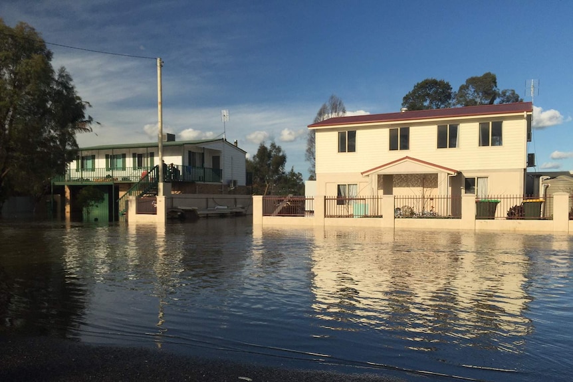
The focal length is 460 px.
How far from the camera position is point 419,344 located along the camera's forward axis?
559 cm

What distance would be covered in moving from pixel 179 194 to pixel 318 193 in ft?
33.9

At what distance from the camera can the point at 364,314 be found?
22.7ft

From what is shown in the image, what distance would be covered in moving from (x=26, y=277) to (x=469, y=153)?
77.5ft

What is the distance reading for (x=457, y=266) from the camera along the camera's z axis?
37.0 ft

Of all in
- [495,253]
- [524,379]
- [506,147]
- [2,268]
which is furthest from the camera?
[506,147]

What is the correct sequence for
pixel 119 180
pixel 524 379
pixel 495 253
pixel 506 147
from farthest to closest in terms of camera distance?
pixel 119 180
pixel 506 147
pixel 495 253
pixel 524 379

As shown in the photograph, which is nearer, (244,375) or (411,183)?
(244,375)

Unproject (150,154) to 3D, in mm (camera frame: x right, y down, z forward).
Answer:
(-11644, -3132, 39188)

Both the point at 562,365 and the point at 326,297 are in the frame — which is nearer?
the point at 562,365

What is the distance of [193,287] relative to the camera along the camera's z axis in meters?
8.90

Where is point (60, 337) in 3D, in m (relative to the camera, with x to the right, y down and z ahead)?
(-2.94, 1.90, 5.93)

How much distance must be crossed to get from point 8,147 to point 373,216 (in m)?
19.6

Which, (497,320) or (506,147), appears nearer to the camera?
(497,320)

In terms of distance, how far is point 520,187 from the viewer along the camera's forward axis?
2562 cm

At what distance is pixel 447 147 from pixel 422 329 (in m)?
22.9

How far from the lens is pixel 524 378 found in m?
4.61

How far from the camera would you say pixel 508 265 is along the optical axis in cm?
1130

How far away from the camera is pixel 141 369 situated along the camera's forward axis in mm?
4758

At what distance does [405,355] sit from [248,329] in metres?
2.11

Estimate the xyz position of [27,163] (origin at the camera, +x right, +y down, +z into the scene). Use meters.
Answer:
(-13.64, -1.44, 24.11)

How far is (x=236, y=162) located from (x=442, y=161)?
74.3ft

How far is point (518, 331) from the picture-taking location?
6.06 m
